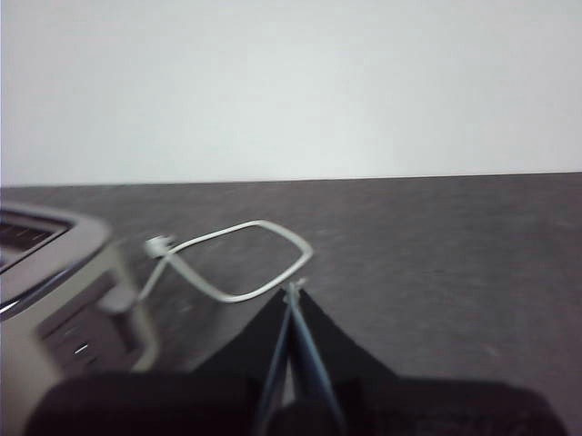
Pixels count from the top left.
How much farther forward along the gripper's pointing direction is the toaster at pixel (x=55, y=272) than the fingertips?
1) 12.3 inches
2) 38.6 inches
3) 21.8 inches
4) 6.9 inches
4
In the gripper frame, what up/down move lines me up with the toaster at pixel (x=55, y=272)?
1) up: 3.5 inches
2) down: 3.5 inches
2
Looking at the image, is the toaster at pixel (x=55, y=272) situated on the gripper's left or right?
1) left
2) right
1
